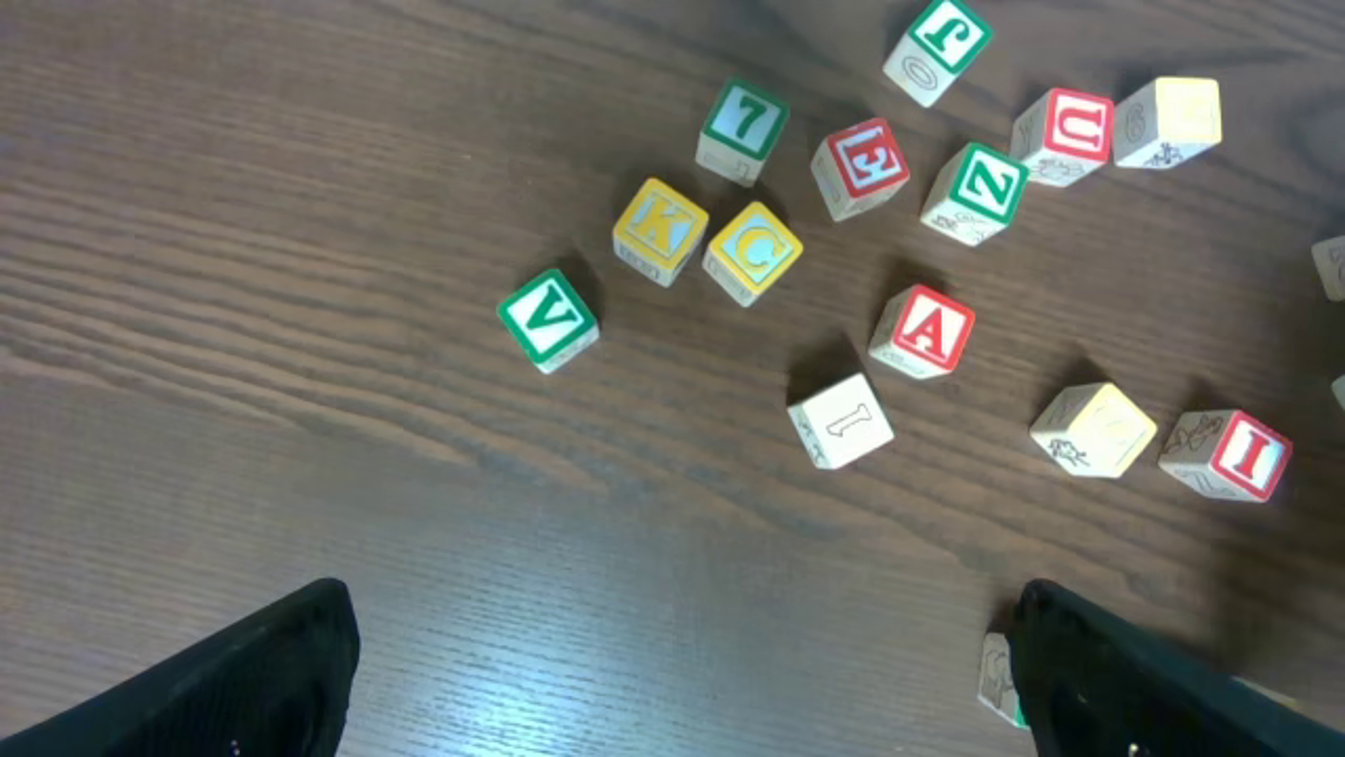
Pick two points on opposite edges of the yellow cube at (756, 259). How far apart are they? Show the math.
True span ≈ 3.0 cm
Endpoints: (725, 229), (776, 279)
Span in pixels = √((776 - 725)² + (279 - 229)²) = 71 px
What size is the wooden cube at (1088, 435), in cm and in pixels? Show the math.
True span ≈ 4.0 cm
Endpoints: (1060, 466), (1125, 397)
Span in pixels = √((1125 - 1060)² + (466 - 397)²) = 95 px
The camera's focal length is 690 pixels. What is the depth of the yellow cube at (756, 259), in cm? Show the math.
Distance from the camera = focal length · true span / span in pixels = 690 · 3.0 / 71 = 29.2 cm
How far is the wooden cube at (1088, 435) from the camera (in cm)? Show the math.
Distance from the camera = focal length · true span / span in pixels = 690 · 4.0 / 95 = 29.1 cm
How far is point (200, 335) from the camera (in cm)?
29.4
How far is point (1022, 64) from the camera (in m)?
0.333
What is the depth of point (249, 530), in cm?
28.7
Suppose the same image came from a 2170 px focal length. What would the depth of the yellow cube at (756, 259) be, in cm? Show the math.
Distance from the camera = focal length · true span / span in pixels = 2170 · 3.0 / 71 = 91.7 cm
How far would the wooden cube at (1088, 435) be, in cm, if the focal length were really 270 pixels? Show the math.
Distance from the camera = focal length · true span / span in pixels = 270 · 4.0 / 95 = 11.4 cm
